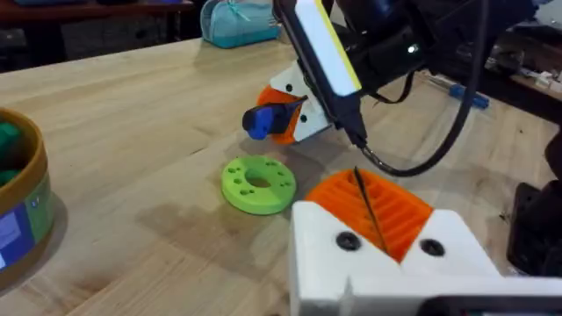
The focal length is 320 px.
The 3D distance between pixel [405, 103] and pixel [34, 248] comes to six hundred fifty millimetres.
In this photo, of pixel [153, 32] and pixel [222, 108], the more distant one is pixel [153, 32].
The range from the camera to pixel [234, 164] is three hundred ninety millimetres.
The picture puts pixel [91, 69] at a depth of five hundred twenty-three millimetres.
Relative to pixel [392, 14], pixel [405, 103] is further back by three hundred fifty-six millimetres.
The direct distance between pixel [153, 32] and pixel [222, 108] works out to two thousand millimetres.
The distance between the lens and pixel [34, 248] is two hundred fifty-four millimetres.
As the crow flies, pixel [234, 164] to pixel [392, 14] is two hundred thirty-five millimetres.
